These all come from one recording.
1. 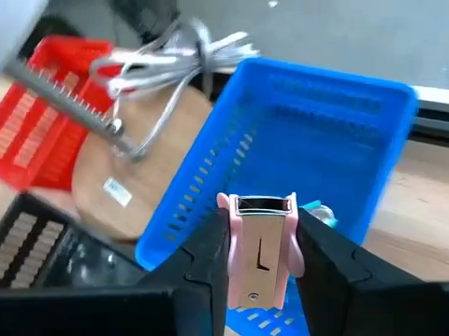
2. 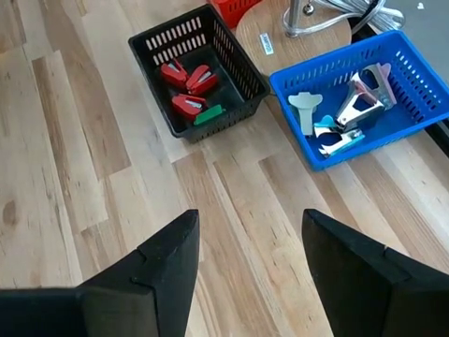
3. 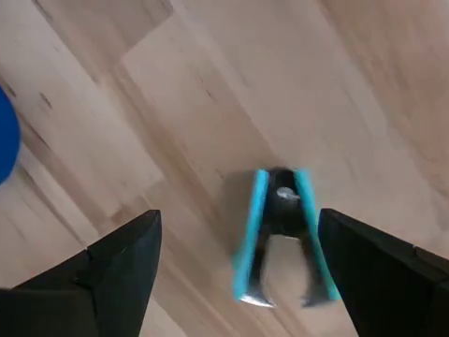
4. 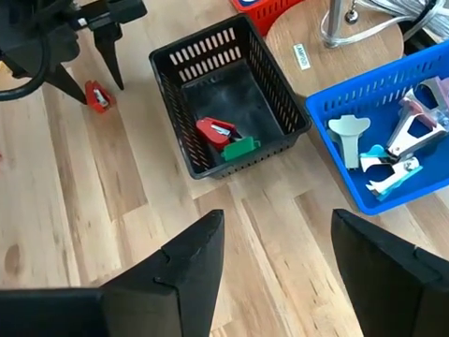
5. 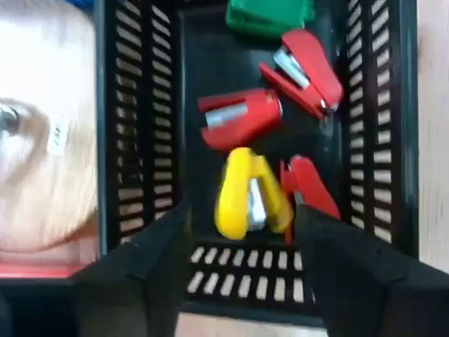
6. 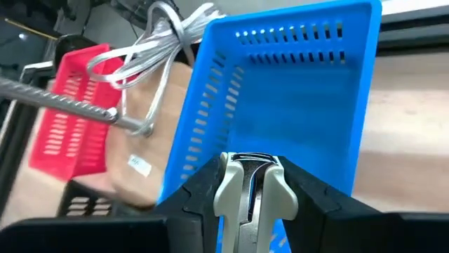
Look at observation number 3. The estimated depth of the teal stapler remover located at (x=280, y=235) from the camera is 12.3 centimetres.
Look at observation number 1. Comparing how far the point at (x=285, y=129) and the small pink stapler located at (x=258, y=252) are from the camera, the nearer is the small pink stapler located at (x=258, y=252).
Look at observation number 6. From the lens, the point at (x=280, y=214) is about 8.7 centimetres away.
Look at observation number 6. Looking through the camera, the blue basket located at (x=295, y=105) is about 17.3 centimetres away.
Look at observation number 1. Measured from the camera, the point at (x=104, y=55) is 28.6 centimetres away.
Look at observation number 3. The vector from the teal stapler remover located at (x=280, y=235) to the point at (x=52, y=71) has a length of 11.6 centimetres.
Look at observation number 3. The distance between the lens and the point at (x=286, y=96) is 12.0 centimetres.
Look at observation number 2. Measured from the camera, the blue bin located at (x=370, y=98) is 33.5 centimetres away.
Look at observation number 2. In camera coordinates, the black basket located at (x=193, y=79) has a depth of 37.5 centimetres.
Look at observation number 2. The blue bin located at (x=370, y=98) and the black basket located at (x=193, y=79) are 20.8 centimetres apart.
